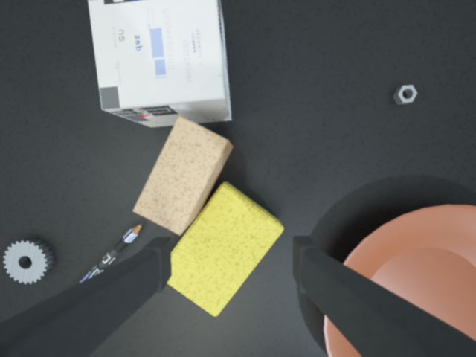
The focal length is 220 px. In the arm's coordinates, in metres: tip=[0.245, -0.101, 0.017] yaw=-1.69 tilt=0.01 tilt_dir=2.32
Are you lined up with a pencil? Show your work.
Pencil: at (114, 251)
Spot straight below the gripper: (233, 238)
Gap right in the picture: about -0.104 m
Gap up in the picture: about -0.017 m
Picture right, in the arm's axes = (cos(yaw), sin(yaw)) = (cos(-1.69), sin(-1.69)) = (-0.119, -0.993)
Picture up, in the arm's axes = (-sin(yaw), cos(yaw)) = (0.993, -0.119)
Move = gap right * picture right + gap up * picture up = -0.104 * (-0.119, -0.993) + (-0.017) * (0.993, -0.119) = (-0.005, 0.105) m
Goal = tip + move = (0.245, -0.101) + (-0.005, 0.105) = (0.240, 0.004) m
Distance to move = sqrt((-0.005)^2 + 0.105^2) = 0.105 m
Lined up (within 0.02 m)? 0.105 >= 0.02, so no
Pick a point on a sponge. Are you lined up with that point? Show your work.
Sponge: at (222, 248)
Spot straight below the gripper: (233, 238)
Gap right in the picture: about -0.009 m
Gap up in the picture: about -0.007 m
Picture right, in the arm's axes = (cos(yaw), sin(yaw)) = (cos(-1.69), sin(-1.69)) = (-0.119, -0.993)
Picture up, in the arm's axes = (-sin(yaw), cos(yaw)) = (0.993, -0.119)
Move = gap right * picture right + gap up * picture up = -0.009 * (-0.119, -0.993) + (-0.007) * (0.993, -0.119) = (-0.006, 0.010) m
Goal = tip + move = (0.245, -0.101) + (-0.006, 0.010) = (0.239, -0.091) m
Distance to move = sqrt((-0.006)^2 + 0.010^2) = 0.012 m
Lined up (within 0.02 m)? 0.012 < 0.02, so yes
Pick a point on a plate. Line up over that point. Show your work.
Plate: at (421, 267)
Spot straight below the gripper: (233, 238)
Gap right in the picture: about 0.157 m
Gap up in the picture: about -0.035 m
Picture right, in the arm's axes = (cos(yaw), sin(yaw)) = (cos(-1.69), sin(-1.69)) = (-0.119, -0.993)
Picture up, in the arm's axes = (-sin(yaw), cos(yaw)) = (0.993, -0.119)
Move = gap right * picture right + gap up * picture up = 0.157 * (-0.119, -0.993) + (-0.035) * (0.993, -0.119) = (-0.053, -0.152) m
Goal = tip + move = (0.245, -0.101) + (-0.053, -0.152) = (0.192, -0.253) m
Distance to move = sqrt((-0.053)^2 + (-0.152)^2) = 0.161 m
Lined up before moving (within 0.02 m)? 0.161 >= 0.02, so no
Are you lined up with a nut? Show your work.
Nut: at (409, 93)
Spot straight below the gripper: (233, 238)
Gap right in the picture: about 0.143 m
Gap up in the picture: about 0.110 m
Picture right, in the arm's axes = (cos(yaw), sin(yaw)) = (cos(-1.69), sin(-1.69)) = (-0.119, -0.993)
Picture up, in the arm's axes = (-sin(yaw), cos(yaw)) = (0.993, -0.119)
Move = gap right * picture right + gap up * picture up = 0.143 * (-0.119, -0.993) + 0.110 * (0.993, -0.119) = (0.092, -0.155) m
Goal = tip + move = (0.245, -0.101) + (0.092, -0.155) = (0.337, -0.256) m
Distance to move = sqrt(0.092^2 + (-0.155)^2) = 0.180 m
Lined up (within 0.02 m)? 0.180 >= 0.02, so no
